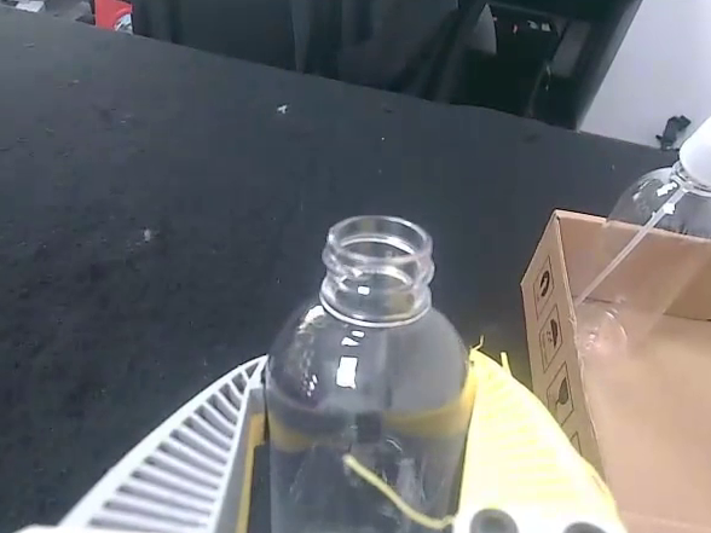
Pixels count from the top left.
pixel (264, 90) observed depth (m) = 0.42
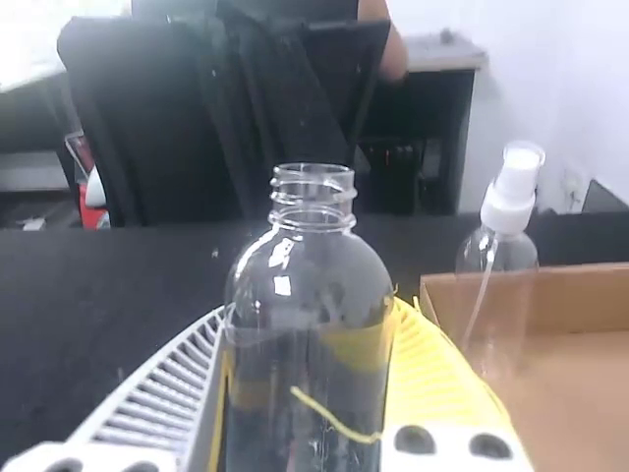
the open bottle at (310, 265) observed depth (m) = 0.10
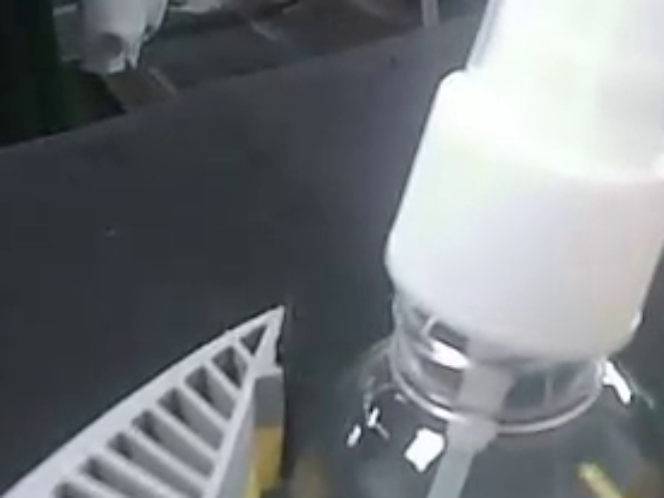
pixel (167, 191) observed depth (m) = 0.31
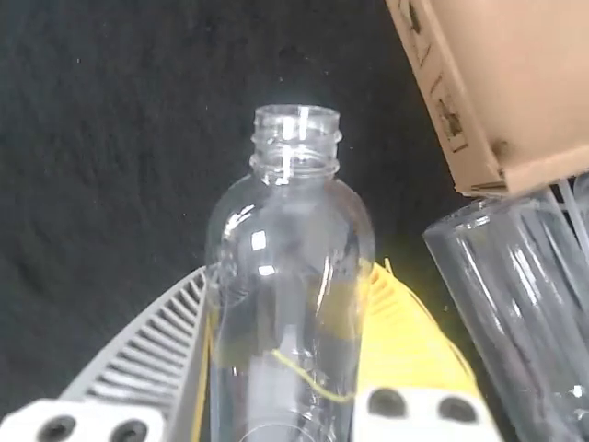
pixel (180, 137) observed depth (m) = 0.19
